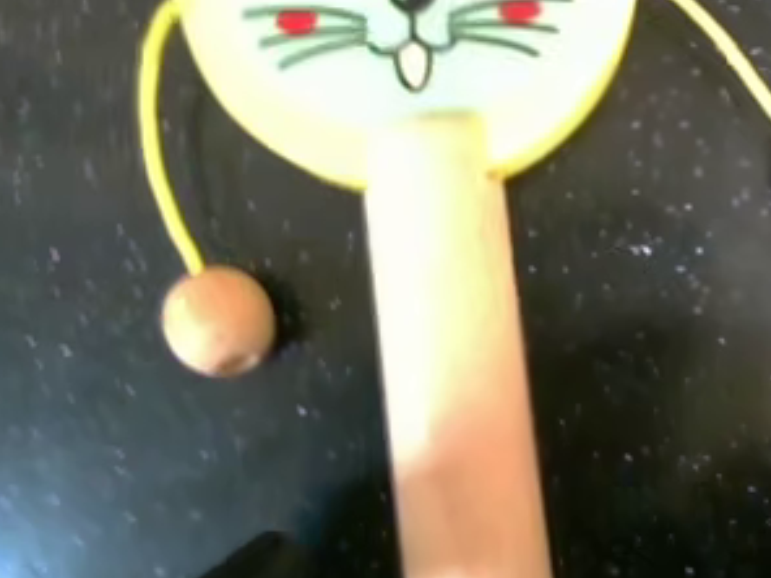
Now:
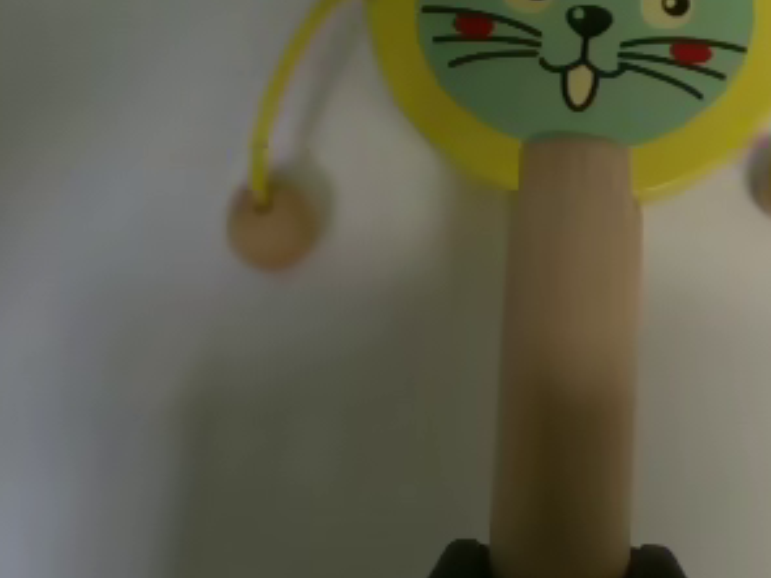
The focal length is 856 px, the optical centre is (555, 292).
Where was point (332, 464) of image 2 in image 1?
out of view
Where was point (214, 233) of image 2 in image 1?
moved
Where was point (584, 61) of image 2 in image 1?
moved
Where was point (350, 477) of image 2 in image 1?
out of view
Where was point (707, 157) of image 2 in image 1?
moved
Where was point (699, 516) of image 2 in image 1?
out of view
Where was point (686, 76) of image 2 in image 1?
moved
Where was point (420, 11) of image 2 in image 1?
moved
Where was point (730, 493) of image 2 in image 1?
out of view
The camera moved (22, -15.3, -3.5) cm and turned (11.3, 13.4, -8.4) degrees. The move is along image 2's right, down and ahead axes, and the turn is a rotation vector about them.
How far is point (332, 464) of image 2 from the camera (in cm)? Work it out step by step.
Same point in image 1: out of view, so can't triangulate
Depth by eye ≈ 12.3 cm
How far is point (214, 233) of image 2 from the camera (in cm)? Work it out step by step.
Same point in image 1: it moved, so can't triangulate
Depth by eye ≈ 12.3 cm
